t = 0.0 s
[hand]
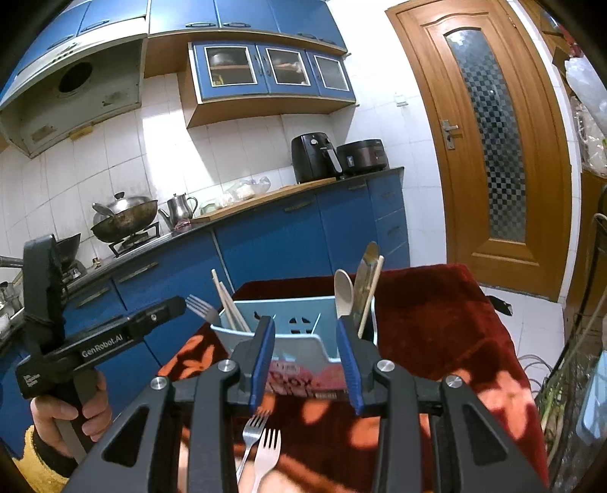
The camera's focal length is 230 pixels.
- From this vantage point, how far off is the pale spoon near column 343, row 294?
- 9.6 in.
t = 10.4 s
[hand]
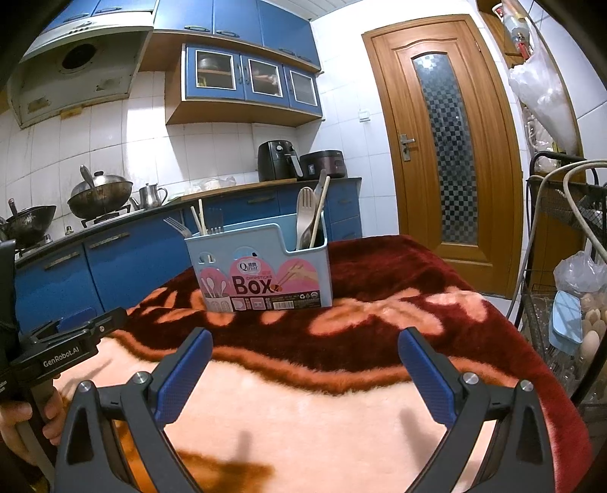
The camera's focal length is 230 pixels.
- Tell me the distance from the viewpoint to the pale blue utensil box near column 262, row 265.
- 11.0 in.
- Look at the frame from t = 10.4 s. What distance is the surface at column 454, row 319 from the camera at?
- 7.9 in.
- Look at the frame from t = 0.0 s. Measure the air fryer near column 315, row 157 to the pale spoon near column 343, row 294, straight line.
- 43.8 in.
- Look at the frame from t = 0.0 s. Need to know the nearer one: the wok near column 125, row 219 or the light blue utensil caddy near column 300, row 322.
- The light blue utensil caddy.
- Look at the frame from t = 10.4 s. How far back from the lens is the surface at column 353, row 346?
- 7.8 in.
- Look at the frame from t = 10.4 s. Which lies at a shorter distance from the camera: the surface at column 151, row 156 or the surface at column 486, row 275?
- The surface at column 151, row 156.
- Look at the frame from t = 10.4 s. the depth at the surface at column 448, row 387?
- 2.3 in.
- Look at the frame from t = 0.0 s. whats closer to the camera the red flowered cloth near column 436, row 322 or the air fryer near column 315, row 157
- The red flowered cloth.
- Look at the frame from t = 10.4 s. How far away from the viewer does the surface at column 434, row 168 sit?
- 47.2 in.
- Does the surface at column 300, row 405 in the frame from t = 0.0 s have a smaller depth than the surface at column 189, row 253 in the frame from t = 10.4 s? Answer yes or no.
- Yes.
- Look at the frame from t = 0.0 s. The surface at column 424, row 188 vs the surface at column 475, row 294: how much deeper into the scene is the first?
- 38.4 in.
